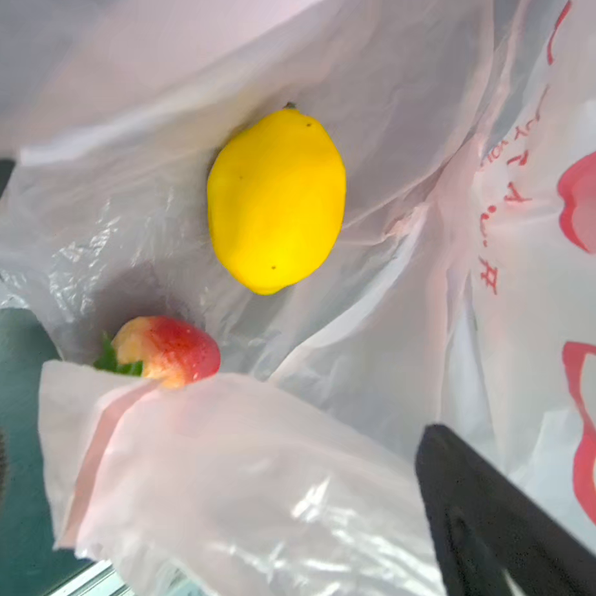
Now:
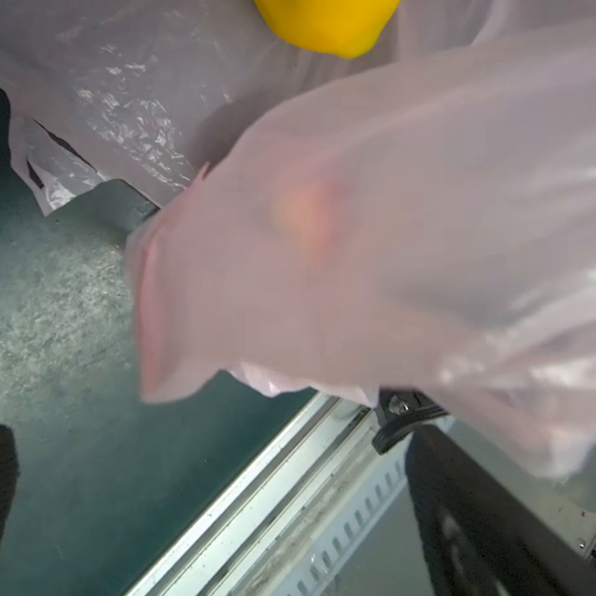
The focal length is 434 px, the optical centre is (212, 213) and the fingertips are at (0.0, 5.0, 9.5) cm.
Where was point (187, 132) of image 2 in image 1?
[106, 279]
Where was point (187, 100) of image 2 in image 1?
[126, 264]
